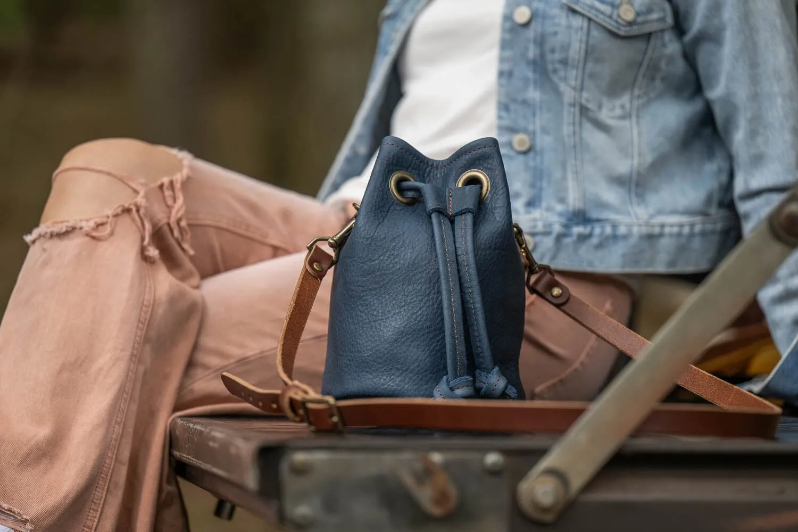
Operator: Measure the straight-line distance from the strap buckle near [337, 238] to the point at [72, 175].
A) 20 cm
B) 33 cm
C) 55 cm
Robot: B)
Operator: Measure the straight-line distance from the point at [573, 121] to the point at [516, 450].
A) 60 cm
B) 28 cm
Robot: A)
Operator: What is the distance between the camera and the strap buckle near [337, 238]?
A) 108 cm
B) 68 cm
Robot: A)
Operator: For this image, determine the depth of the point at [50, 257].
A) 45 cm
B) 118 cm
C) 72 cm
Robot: B)
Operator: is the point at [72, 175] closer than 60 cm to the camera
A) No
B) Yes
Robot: A)
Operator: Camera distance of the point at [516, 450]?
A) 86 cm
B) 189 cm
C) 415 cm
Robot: A)
